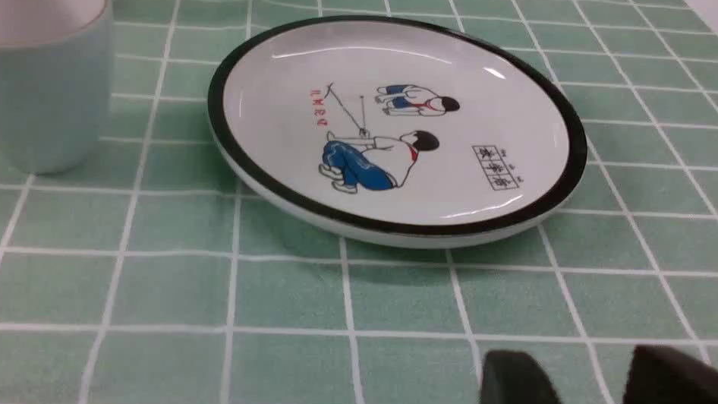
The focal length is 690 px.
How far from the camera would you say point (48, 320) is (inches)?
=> It's roughly 10.3 inches from the lens.
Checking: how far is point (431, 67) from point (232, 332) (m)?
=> They're about 0.220 meters apart.
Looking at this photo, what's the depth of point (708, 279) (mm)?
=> 327 millimeters or so.
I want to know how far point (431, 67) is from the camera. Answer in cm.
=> Roughly 41.7 centimeters.
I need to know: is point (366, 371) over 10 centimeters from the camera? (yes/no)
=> yes
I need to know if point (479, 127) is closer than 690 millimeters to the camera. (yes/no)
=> yes
